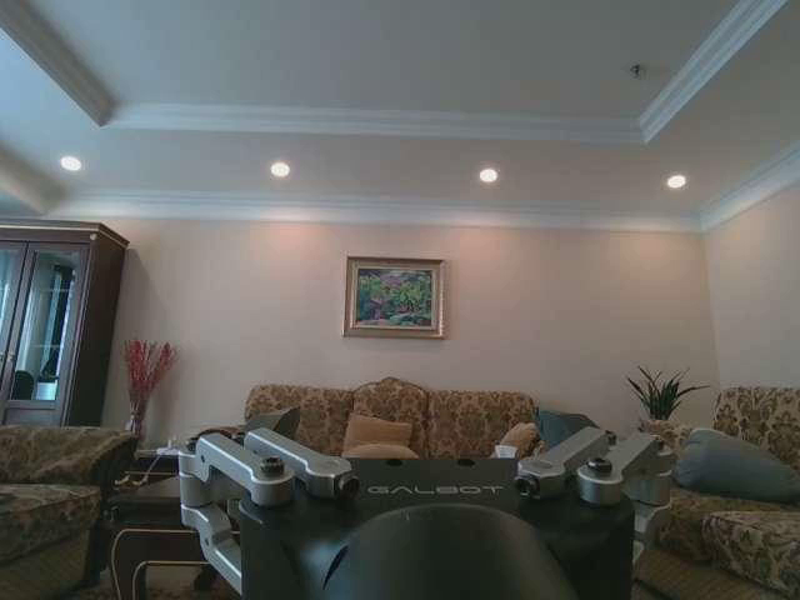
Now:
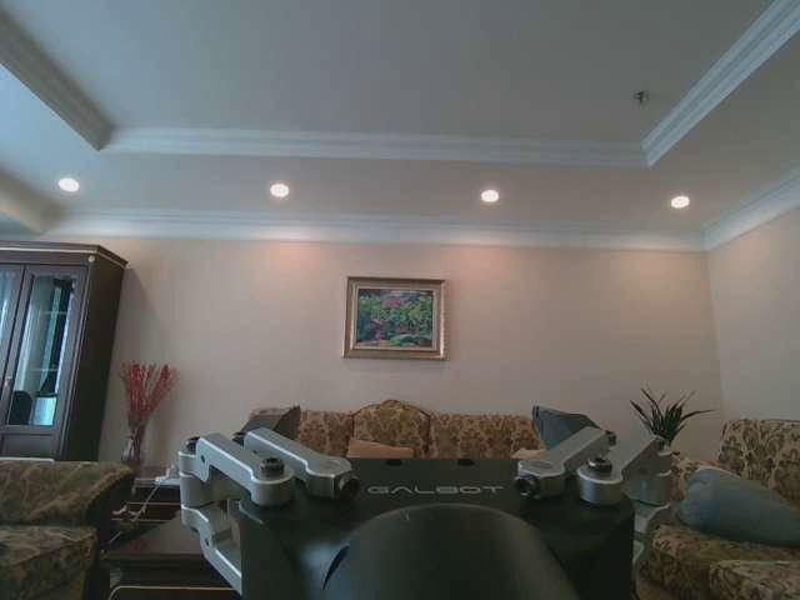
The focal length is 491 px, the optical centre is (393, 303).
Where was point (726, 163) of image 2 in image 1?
[722, 139]
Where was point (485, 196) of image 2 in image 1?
[484, 176]
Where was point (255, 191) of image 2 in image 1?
[255, 170]
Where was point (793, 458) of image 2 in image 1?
[785, 420]
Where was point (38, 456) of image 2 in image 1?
[41, 425]
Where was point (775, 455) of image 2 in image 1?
[768, 419]
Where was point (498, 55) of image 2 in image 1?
[495, 26]
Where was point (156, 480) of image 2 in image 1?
[158, 451]
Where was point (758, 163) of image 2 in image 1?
[753, 139]
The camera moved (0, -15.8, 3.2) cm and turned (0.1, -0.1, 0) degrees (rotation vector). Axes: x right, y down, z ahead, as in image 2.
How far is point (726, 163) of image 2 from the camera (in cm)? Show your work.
In image 1: (722, 139)
Lens distortion: small
Without the rotation = (722, 139) rotated by (-0.1, 0.1, 0) degrees = (723, 140)
Parallax in y = 140 − 163 = -23 px
Pixels from centre = 140 − 303 = -163 px
Depth = (focal length × move down − pixels from centre × move ahead) ÷ parallax = (491 × (-15.8) − (-163) × 3.2) ÷ (-23) = (-7757.8 − (-521.6)) ÷ (-23) = -7236.2 ÷ (-23) = 314.6 cm
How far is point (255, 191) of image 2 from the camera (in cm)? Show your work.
In image 1: (255, 170)
Lens distortion: small
Without the rotation = (255, 170) rotated by (-0.1, 0.1, 0) degrees = (256, 171)
Parallax in y = 171 − 191 = -20 px
Pixels from centre = 171 − 303 = -132 px
Depth = (focal length × move down − pixels from centre × move ahead) ÷ parallax = (491 × (-15.8) − (-132) × 3.2) ÷ (-20) = (-7757.8 − (-422.4)) ÷ (-20) = -7335.4 ÷ (-20) = 366.8 cm
